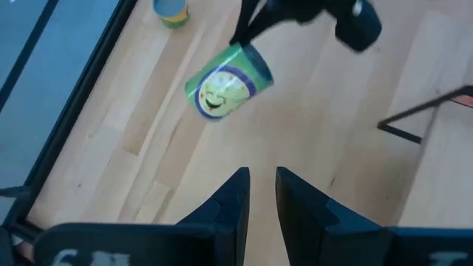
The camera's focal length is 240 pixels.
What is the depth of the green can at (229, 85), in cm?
25.8
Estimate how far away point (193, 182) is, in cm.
41.9
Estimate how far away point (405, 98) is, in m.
0.41
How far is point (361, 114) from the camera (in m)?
0.41
